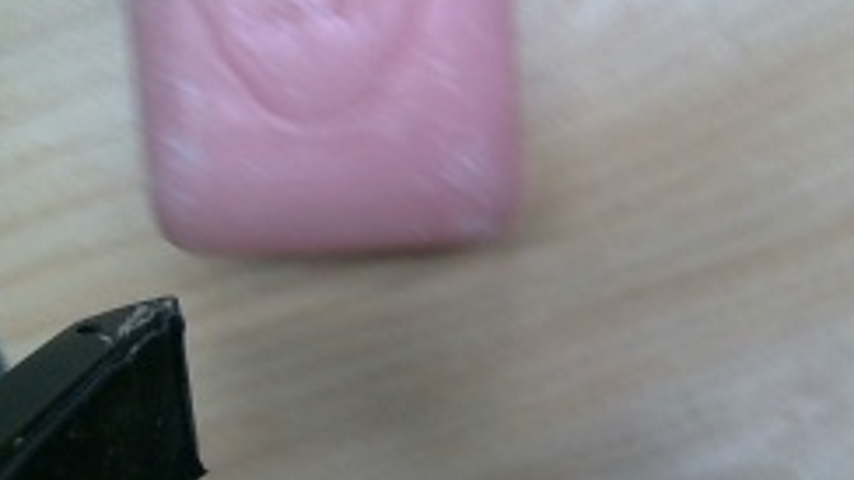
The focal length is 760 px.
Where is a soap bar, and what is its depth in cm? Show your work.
Position in the image: (330, 61)
Opposite edges: (138, 75), (516, 75)
Span in the image = 516 - 138 = 378 px
Physical span: about 5.2 cm
Depth = focal length * physical span / span in the image = 760 * 5.2 / 378 = 10.5 cm
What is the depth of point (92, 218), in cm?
13.4
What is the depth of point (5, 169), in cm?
13.2
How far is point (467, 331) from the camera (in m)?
0.138
